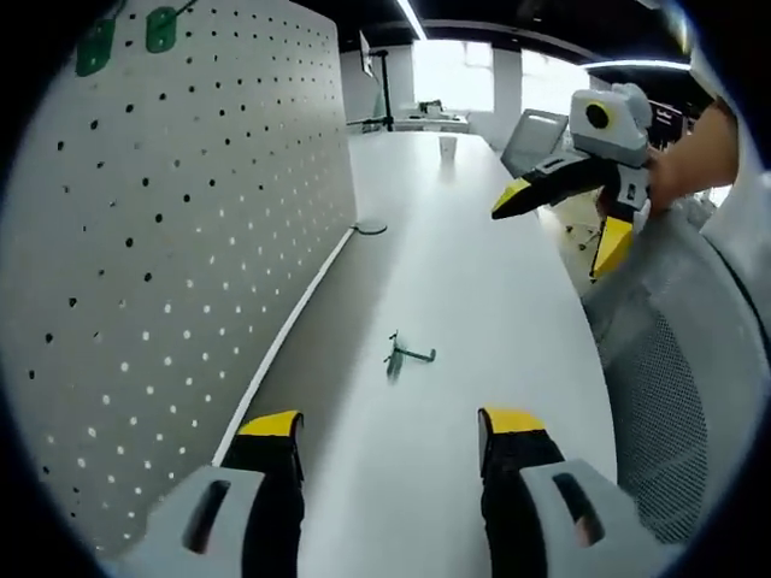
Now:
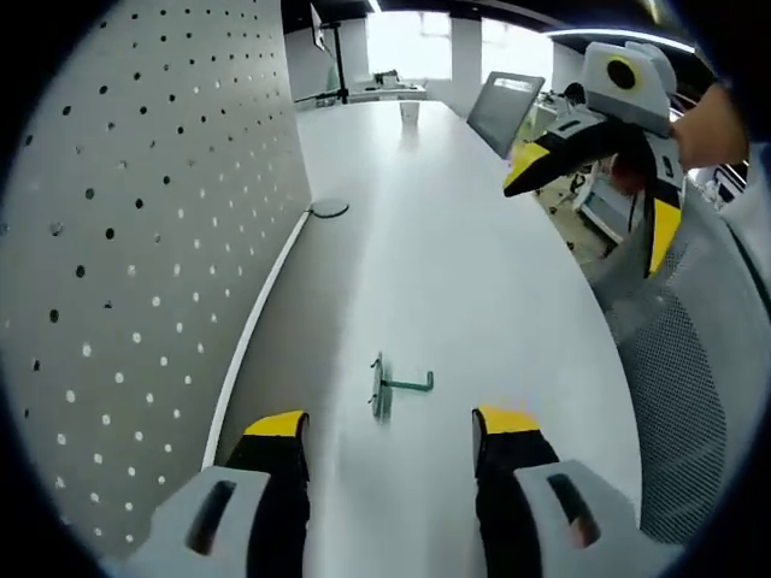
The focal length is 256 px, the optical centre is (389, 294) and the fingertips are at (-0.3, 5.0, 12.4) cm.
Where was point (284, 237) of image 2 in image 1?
[332, 246]
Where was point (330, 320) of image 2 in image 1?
[360, 319]
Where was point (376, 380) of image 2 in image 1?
[392, 346]
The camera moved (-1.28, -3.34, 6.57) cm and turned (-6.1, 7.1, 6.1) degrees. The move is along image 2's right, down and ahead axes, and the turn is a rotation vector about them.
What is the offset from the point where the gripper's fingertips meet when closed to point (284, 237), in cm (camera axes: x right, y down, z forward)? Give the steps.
Same point in image 1: (332, 246)
Lens distortion: too large to triangulate
Depth by eye: about 27.4 cm
Right of the camera: about -12.1 cm
Down from the camera: about -6.6 cm
From the fingertips = (right, down, depth) - fingertips = (-12.1, -6.6, 27.4) - (-0.3, 5.0, 12.4) = (-11.8, -11.6, 15.0) cm
Would the fingertips close on that exact spot? no
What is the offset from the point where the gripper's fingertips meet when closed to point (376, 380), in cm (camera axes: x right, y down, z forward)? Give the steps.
Same point in image 1: (392, 346)
Lens distortion: small
With the camera's turn undone = (392, 346) rotated by (6.1, -7.1, -6.1) degrees = (364, 319)
Disparity in y = 319 - 380 = -61 px
Pixels from centre = 319 - 294 = 25 px
Depth = (focal length * move down - pixels from centre * move ahead) / disparity = (256 * (-3.34) - 25 * 6.57) / (-61) = (-855.04 - 164.25) / (-61) = -1019.29 / (-61) = 16.7 cm
Right of the camera: about -0.9 cm
Down from the camera: about 5.8 cm
From the fingertips = (right, down, depth) - fingertips = (-0.9, 5.8, 16.7) - (-0.3, 5.0, 12.4) = (-0.6, 0.8, 4.3) cm
Would the fingertips close on that exact spot? no
